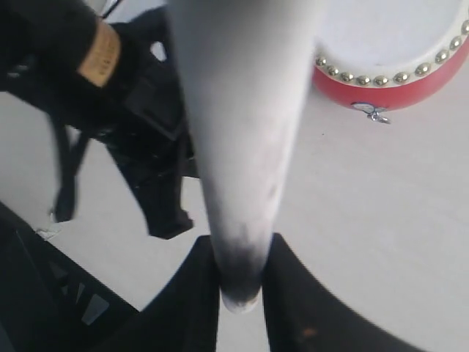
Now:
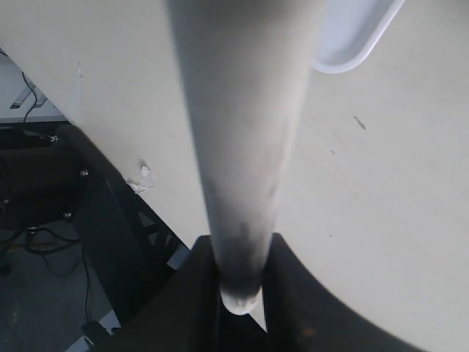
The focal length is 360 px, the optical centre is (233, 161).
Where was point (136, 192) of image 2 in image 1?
[45, 239]
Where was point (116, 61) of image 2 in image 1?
[24, 127]
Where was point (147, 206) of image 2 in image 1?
[57, 251]
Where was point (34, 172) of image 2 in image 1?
out of view
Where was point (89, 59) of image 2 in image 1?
out of view
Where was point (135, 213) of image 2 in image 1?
[45, 260]
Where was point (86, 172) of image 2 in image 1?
out of view
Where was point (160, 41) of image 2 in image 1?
hidden
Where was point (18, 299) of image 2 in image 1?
out of view
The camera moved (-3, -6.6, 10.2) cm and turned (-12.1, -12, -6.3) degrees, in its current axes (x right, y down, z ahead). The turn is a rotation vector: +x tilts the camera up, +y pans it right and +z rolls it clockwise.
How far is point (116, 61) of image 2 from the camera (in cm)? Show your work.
Same point in image 1: (24, 127)
Lens distortion: small
Corrected for the turn = (24, 127) rotated by (12.1, 12, 6.3) degrees = (117, 36)
Parallax in y = 36 - 61 = -25 px
Pixels from centre = 36 - 161 = -125 px
Depth = (focal length * move down - pixels from centre * move ahead) / parallax = (360 * (-6.6) - (-125) * 10.2) / (-25) = (-2376 - (-1275)) / (-25) = -1101 / (-25) = 44.0 cm
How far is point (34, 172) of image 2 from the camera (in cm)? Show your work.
Same point in image 1: out of view, so can't triangulate
Estimated depth ≈ 41.6 cm
